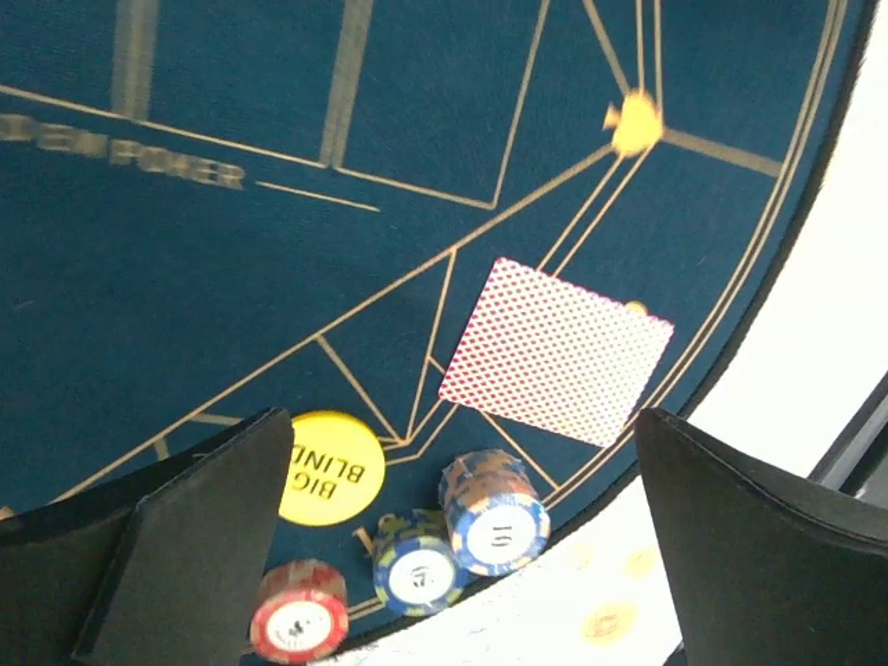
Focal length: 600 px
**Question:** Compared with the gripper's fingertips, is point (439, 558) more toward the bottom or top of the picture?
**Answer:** bottom

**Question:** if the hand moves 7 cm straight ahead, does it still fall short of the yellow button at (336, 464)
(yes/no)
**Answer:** no

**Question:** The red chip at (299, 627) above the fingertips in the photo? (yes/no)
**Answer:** no

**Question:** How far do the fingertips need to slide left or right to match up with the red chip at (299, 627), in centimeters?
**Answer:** 7.3 to the left

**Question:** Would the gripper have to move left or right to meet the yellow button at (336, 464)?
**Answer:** left

